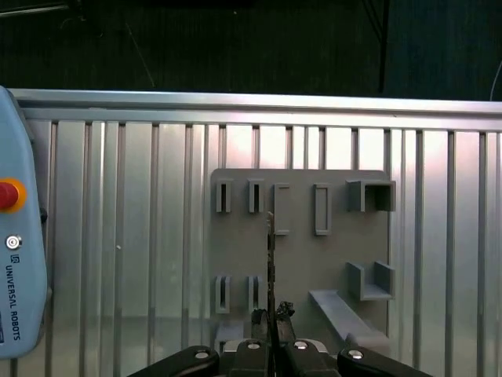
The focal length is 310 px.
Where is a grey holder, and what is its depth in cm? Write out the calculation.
Location: (377, 290)
Opposite edges: (347, 281), (394, 281)
Apparent size = 394 - 347 = 47 px
True size ≈ 4.8 cm
Distance from the camera = focal length · true size / apparent size = 310 · 4.8 / 47 = 31.7 cm
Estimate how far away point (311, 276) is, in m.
0.360
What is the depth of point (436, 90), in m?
1.185
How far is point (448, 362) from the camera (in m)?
0.373
